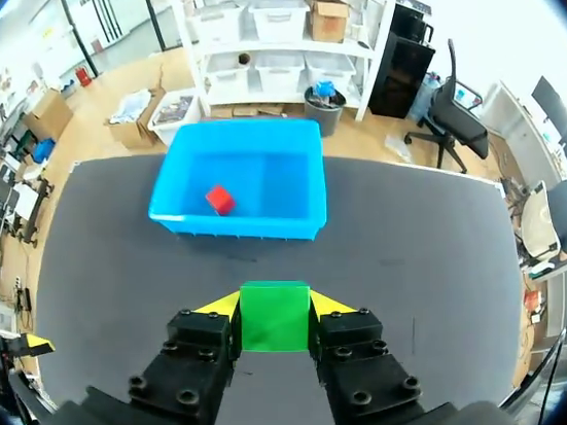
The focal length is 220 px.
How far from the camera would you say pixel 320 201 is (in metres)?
0.25

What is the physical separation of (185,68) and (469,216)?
2.61 m

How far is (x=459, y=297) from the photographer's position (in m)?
0.25

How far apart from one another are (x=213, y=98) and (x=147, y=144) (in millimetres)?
584

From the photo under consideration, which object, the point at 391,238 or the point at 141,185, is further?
the point at 141,185

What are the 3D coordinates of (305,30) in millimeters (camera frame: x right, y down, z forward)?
(128, -1095, 960)

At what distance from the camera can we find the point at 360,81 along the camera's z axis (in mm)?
1280

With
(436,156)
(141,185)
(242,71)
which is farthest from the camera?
(436,156)

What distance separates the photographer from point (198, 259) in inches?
11.42

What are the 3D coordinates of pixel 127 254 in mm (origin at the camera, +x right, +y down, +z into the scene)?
(-261, 69, 290)

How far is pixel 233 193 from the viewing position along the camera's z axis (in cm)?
33.3

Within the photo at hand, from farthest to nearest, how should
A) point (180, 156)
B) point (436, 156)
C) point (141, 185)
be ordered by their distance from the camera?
1. point (436, 156)
2. point (141, 185)
3. point (180, 156)

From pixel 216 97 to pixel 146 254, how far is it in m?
1.39

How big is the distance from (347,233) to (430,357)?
0.812 feet

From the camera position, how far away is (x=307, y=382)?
21.9 cm

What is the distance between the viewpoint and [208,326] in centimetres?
7.2

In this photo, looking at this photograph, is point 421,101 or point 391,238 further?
point 421,101

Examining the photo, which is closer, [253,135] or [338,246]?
[338,246]

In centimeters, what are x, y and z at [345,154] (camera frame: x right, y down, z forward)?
(37.6, -35.3, 126.4)

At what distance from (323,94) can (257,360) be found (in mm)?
1300

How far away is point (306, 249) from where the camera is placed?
29.7 cm

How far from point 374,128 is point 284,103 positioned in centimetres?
66.3

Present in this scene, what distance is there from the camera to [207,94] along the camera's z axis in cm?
131.4
